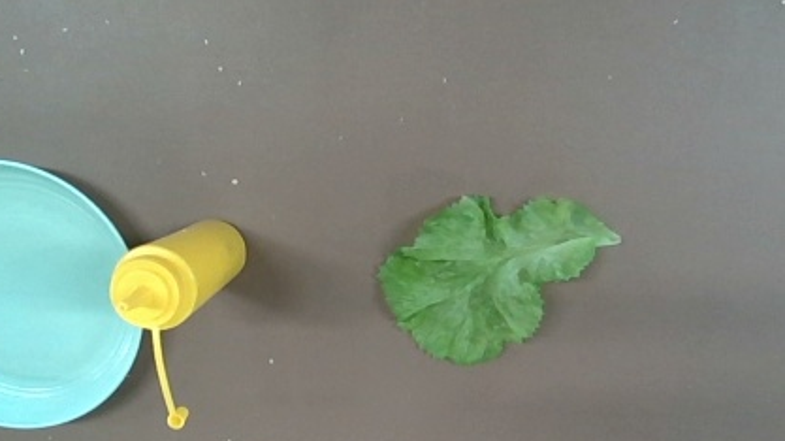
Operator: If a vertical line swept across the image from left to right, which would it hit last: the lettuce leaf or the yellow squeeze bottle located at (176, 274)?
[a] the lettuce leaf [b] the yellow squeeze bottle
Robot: [a] the lettuce leaf
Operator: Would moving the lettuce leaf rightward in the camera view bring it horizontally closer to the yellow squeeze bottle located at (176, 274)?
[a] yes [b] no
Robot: [b] no
